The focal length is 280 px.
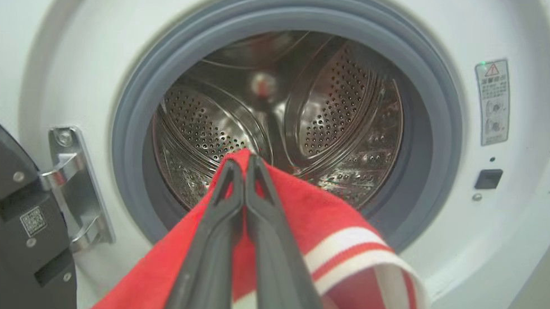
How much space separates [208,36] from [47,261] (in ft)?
0.776

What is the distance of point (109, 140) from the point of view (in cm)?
24.4

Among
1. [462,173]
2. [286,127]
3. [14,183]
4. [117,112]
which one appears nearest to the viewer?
[14,183]

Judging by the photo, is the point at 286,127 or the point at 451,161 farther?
the point at 286,127

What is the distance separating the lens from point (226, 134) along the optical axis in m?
0.694

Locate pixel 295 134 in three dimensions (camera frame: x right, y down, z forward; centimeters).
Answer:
(5.4, -5.1, 71.6)

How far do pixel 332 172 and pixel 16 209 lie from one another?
610 millimetres

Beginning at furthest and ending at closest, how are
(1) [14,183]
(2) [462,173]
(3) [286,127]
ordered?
(3) [286,127], (2) [462,173], (1) [14,183]

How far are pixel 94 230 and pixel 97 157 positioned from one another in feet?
0.272

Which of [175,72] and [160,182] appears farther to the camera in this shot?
[160,182]

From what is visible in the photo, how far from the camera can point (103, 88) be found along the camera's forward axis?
0.721 ft

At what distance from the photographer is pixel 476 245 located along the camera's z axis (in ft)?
1.063

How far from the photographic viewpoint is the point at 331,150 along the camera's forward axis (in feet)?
2.368

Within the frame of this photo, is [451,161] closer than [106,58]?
No

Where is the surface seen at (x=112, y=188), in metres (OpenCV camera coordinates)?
(-0.165, 0.035, 0.269)

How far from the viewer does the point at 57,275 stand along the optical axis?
0.764 ft

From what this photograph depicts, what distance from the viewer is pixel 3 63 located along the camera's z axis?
18.6 centimetres

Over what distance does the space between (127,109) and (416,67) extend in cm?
24.4

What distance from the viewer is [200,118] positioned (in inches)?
26.24

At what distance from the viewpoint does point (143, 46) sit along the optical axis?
0.206m

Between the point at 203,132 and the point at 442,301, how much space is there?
56.0 cm

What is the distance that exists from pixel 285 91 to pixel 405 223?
429mm

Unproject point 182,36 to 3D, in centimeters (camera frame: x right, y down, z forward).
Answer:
(-7.0, -9.1, 20.4)
